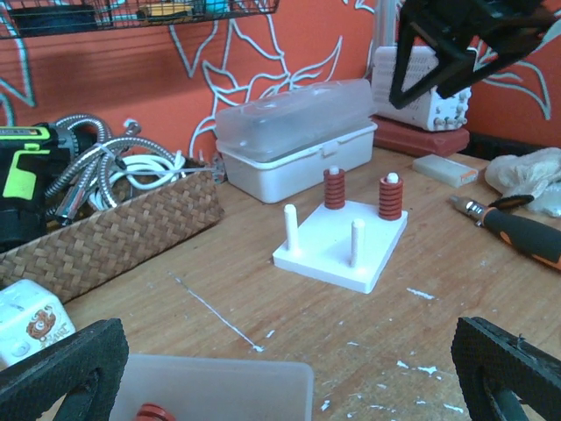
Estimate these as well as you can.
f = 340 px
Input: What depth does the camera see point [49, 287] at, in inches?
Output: 14.2
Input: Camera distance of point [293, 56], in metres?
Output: 0.687
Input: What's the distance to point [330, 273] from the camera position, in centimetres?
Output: 37.0
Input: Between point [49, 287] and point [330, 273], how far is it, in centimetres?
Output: 30.1
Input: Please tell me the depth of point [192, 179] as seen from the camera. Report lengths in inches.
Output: 17.4
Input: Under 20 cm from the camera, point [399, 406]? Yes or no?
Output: no
